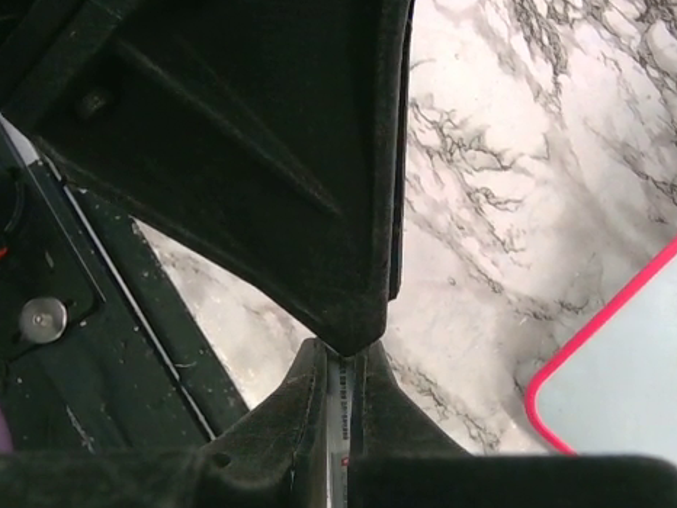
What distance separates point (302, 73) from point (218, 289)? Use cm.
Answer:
28.8 centimetres
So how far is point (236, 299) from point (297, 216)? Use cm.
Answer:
26.4 centimetres
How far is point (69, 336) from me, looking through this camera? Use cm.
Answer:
36.6 centimetres
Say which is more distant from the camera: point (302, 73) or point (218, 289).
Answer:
Point (218, 289)
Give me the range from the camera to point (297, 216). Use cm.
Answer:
11.1 centimetres
